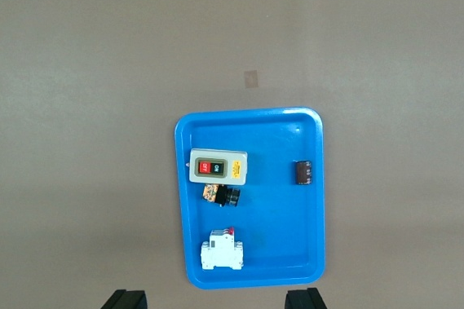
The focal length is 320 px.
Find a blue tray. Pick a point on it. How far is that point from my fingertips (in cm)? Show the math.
Where the fingertips would meet: at (216, 306), depth ~ 16.4 cm
Blue tray: at (276, 219), depth ~ 61.7 cm
Ahead = object depth - fingertip depth = 61.7 - 16.4 = 45.3 cm
Right of the fingertips ~ 8.9 cm
Down from the fingertips ~ 0.1 cm
Straight-line distance = sqrt(ahead**2 + right**2 + down**2) = sqrt(45.3**2 + 8.9**2 + 0.1**2) = 46.2 cm
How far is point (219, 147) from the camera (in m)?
0.59
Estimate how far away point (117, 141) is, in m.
0.59
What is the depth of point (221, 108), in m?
0.58
